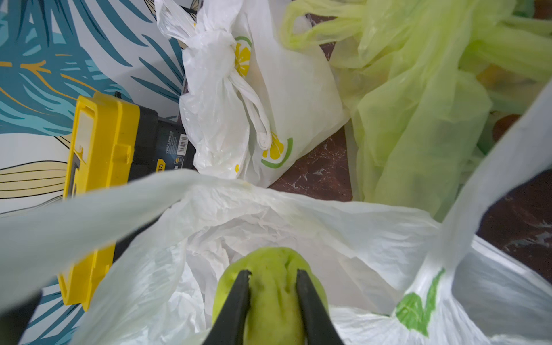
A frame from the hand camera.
Measured left/right from the fingertips, the knotted white lemon-print bag at <254, 104> sits 23 mm to the left.
The approach depth from the fingertips to the knotted white lemon-print bag at <254, 104> is about 180 mm.
